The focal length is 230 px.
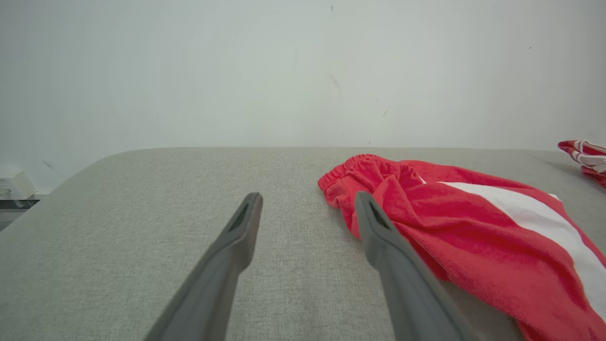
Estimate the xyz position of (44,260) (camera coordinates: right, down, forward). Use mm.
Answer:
(-247, 92, 210)

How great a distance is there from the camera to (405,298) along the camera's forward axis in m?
0.061

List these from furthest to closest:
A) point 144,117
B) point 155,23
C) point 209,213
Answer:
point 144,117 → point 155,23 → point 209,213

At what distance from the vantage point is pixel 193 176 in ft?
1.074

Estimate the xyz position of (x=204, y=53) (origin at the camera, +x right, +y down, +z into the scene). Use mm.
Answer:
(-237, -276, 568)

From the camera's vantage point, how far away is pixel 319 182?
0.278 meters

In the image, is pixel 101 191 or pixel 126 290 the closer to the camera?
pixel 126 290

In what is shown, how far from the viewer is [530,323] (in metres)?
0.132

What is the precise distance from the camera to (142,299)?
0.178 metres

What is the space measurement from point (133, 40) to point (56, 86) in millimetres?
269

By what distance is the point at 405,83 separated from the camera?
24.56 inches

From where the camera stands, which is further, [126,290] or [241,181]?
[241,181]

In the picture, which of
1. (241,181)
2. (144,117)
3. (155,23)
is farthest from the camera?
(144,117)

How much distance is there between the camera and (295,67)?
1.935ft

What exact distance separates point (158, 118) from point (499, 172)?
0.780 meters

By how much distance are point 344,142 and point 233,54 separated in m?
0.386

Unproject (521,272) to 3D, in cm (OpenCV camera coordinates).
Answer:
(15.7, 7.6, 15.6)

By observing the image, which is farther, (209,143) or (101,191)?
(209,143)

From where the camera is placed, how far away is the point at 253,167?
0.349 m

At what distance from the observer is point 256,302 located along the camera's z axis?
177 millimetres

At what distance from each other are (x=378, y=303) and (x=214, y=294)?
16.0 cm

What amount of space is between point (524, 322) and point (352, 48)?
1.934 ft

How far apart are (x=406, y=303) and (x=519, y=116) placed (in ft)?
2.993
